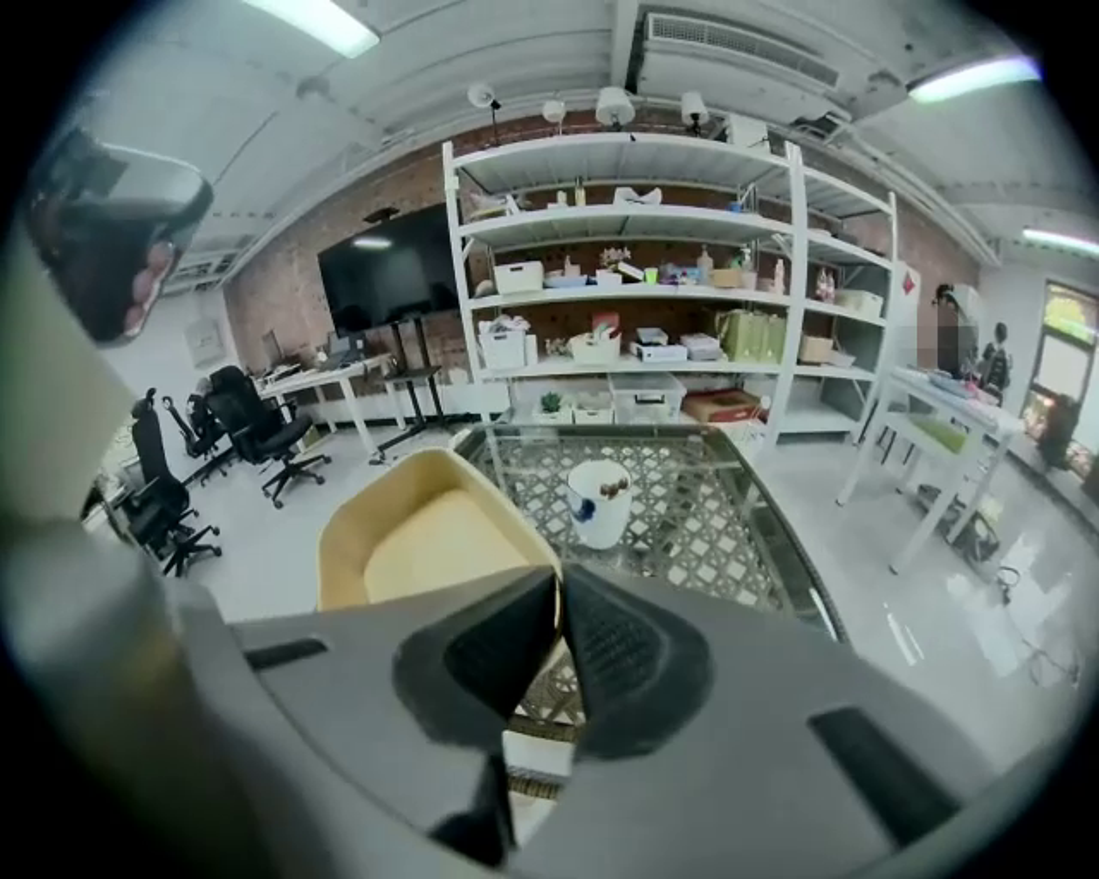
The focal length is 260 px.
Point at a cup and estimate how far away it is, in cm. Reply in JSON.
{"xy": [596, 505], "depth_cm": 26.6}
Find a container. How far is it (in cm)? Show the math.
Pixel: (646, 399)
Edges: (613, 398), (682, 398)
Apparent size = 682 - 613 = 69 px
True size ≈ 39.2 cm
Distance from the camera = focal length * true size / apparent size = 260 * 39.2 / 69 = 147.7 cm
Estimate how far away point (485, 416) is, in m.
1.71
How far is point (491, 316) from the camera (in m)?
1.89
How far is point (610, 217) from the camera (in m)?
1.12
